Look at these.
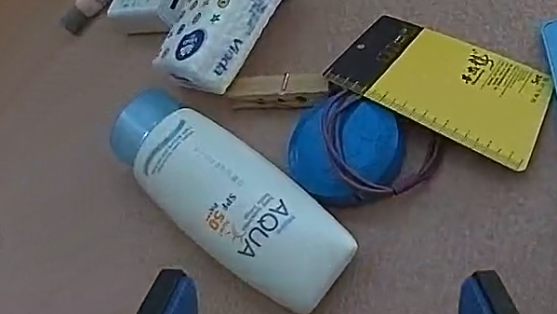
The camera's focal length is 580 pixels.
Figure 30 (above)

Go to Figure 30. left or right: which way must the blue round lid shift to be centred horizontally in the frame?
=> right
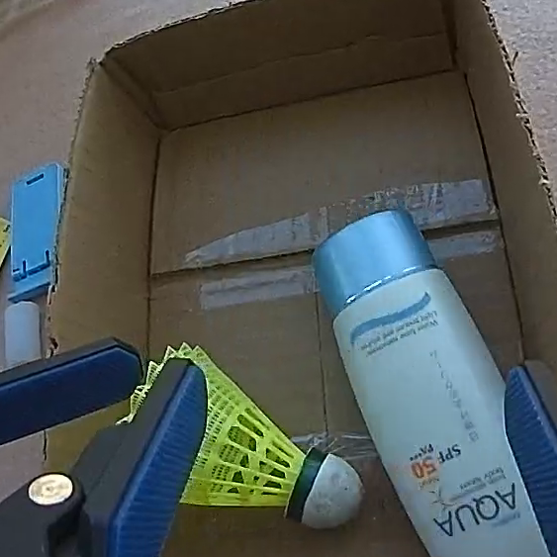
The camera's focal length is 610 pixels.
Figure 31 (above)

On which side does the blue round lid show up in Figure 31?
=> right
